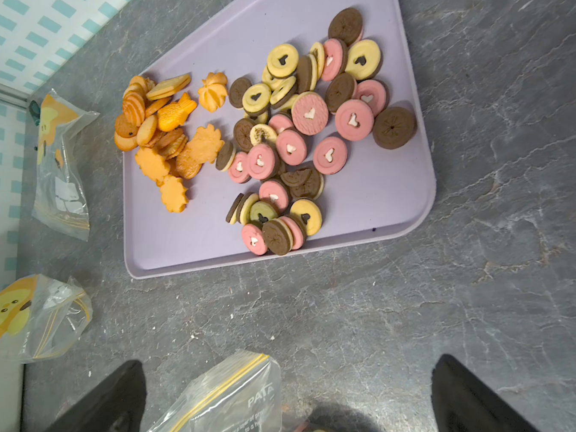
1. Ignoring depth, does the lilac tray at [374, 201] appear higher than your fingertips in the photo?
yes
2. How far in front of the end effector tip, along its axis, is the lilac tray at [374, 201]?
153 millimetres
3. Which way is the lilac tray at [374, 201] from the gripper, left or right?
right
